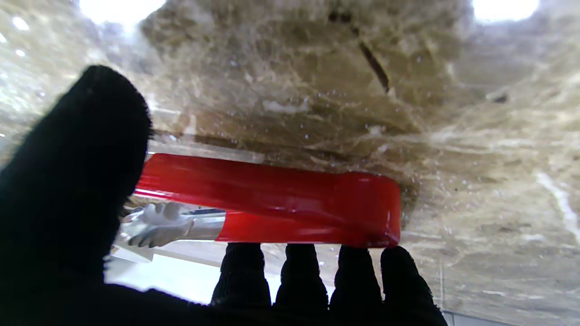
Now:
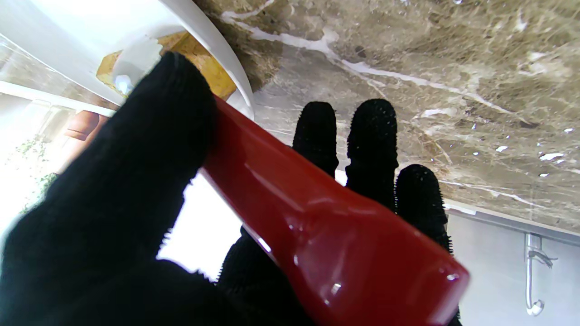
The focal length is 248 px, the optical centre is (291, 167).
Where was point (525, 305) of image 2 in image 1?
out of view
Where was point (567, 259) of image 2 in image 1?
out of view
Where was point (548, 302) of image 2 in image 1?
out of view
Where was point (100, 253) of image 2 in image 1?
on the gripper
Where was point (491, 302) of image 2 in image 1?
out of view
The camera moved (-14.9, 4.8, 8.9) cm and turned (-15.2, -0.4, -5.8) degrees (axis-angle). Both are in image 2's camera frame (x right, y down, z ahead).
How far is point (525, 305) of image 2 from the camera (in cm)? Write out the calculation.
Match in image 1: out of view, so can't triangulate
Estimated depth ~ 37.4 cm
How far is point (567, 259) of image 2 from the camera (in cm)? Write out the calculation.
Match in image 1: out of view, so can't triangulate
Estimated depth ~ 38.9 cm
